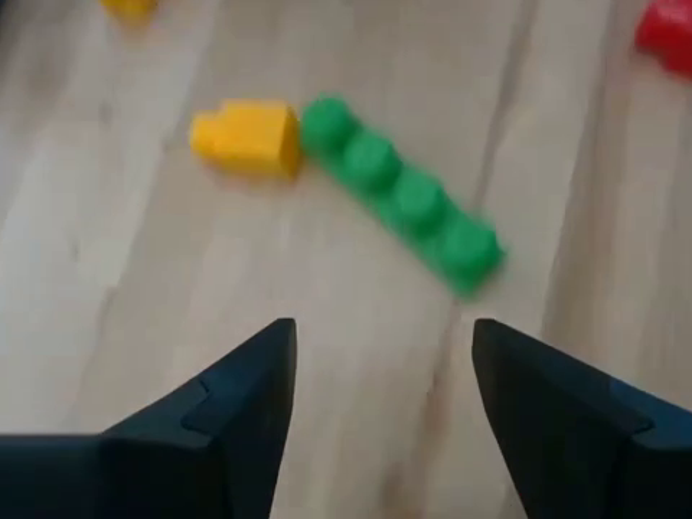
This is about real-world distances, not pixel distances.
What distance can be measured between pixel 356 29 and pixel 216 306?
186 mm

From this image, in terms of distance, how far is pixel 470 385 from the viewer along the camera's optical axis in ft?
0.768

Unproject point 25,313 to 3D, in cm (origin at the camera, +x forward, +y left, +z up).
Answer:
(27.9, 19.6, -3.3)

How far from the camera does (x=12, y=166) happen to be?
30.2 centimetres

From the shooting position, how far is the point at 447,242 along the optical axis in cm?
21.9

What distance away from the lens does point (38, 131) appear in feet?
1.000

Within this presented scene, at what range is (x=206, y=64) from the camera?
0.973 ft

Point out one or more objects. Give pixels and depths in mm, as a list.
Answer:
- long green block (400,195): 226 mm

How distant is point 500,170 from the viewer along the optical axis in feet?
0.836

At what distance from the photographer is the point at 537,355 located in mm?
85

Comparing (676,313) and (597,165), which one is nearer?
(676,313)

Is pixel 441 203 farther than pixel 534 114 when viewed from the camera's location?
No

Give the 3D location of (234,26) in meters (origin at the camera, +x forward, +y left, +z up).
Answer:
(0.299, 0.072, 0.150)

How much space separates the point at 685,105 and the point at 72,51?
377 millimetres

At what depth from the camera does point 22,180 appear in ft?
0.981

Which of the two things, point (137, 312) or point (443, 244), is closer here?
point (443, 244)

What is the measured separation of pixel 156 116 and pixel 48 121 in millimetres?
79

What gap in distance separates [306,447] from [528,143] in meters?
0.201
